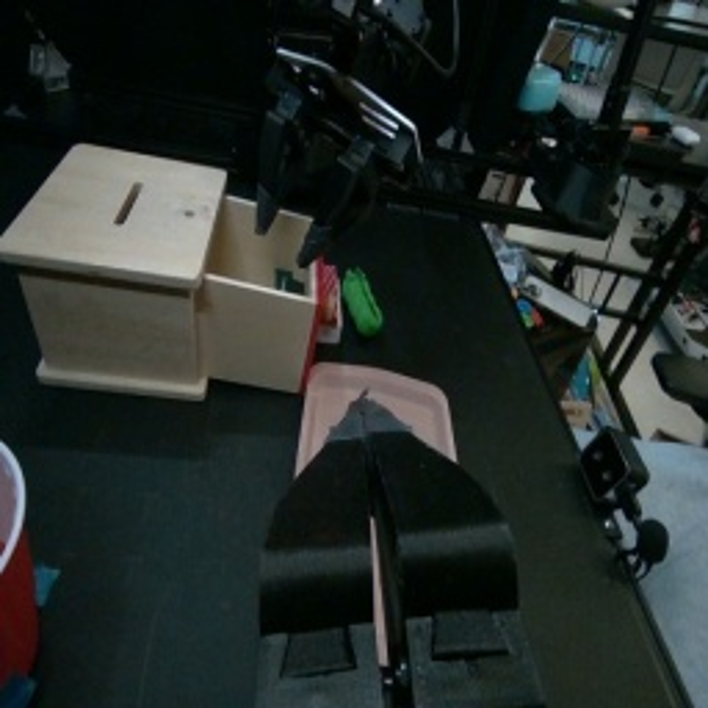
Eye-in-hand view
Q: Estimate the true distance between the point at (277, 593) and the point at (463, 571).
A. 27 mm
B. 13 mm
A: A. 27 mm
Q: quick q: the point at (277, 593) under 28 mm from the cam?
A. Yes
B. No
A: B. No
Q: How far is the point at (324, 598) from me, looking through this camera?
A. 63 mm
B. 35 mm
A: A. 63 mm
Q: How far away from the viewer does the point at (463, 571) sit?
A. 64 mm
B. 112 mm
C. 36 mm
A: A. 64 mm
